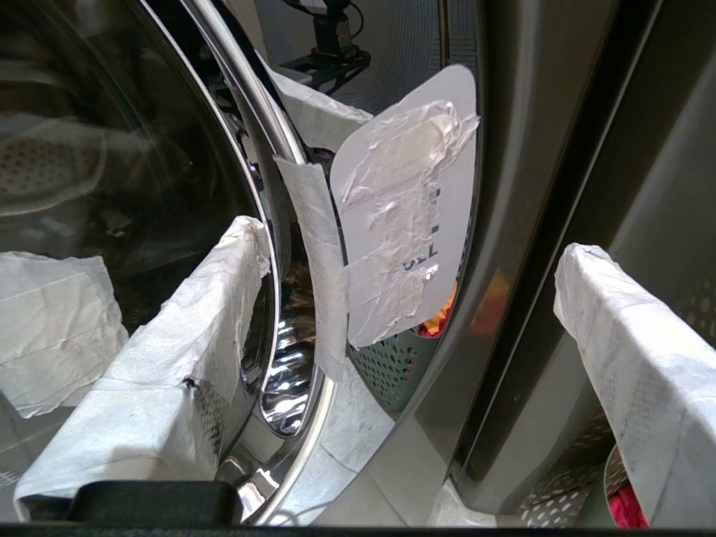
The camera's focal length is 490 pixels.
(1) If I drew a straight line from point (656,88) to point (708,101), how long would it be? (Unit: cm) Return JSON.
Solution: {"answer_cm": 2.0}
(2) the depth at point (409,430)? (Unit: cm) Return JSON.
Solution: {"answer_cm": 29.1}
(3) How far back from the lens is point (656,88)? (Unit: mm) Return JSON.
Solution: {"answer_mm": 181}
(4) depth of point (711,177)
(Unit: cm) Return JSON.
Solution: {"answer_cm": 20.7}
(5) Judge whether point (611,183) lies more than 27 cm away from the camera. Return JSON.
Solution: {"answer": false}
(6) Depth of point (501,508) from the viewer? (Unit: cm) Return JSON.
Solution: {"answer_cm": 51.3}
